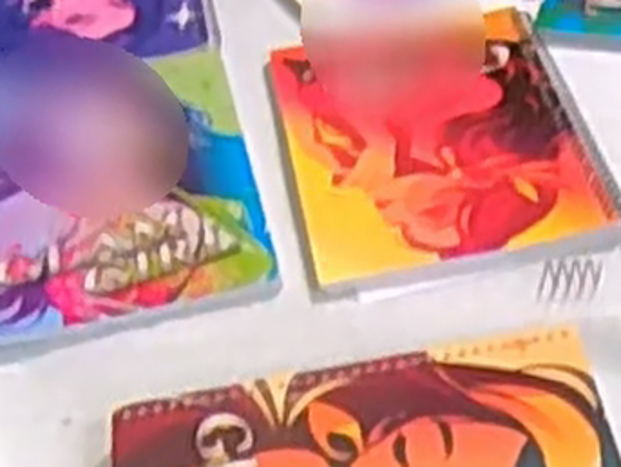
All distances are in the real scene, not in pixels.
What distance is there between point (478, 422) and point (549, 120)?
8.59 inches

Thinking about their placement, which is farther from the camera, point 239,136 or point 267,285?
point 239,136

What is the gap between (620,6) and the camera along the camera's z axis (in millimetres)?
751

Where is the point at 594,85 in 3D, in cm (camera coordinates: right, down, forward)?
(15.4, -8.0, 69.9)

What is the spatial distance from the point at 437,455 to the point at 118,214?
234mm

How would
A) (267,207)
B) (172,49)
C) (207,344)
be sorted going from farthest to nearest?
(172,49), (267,207), (207,344)

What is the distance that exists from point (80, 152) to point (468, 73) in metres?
0.213

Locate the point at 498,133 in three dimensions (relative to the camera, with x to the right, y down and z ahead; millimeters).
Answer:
(98, -52, 675)

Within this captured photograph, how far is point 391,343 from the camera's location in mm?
578

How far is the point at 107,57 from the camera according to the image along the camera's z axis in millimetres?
772

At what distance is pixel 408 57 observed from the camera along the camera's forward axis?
0.737 m

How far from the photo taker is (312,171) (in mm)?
673

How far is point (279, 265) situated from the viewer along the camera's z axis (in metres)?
0.627

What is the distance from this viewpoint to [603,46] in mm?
727

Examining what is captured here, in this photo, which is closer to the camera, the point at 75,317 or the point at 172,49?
the point at 75,317

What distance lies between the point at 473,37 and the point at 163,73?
0.581 ft

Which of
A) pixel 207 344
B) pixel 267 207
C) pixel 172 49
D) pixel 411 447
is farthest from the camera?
pixel 172 49

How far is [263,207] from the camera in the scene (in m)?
0.658

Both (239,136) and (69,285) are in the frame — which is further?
(239,136)

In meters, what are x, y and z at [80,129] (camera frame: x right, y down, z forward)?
(-0.123, -0.056, 0.724)

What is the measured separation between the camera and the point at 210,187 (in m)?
0.676

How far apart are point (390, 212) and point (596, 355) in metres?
0.145

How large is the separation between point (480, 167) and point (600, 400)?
0.573 ft
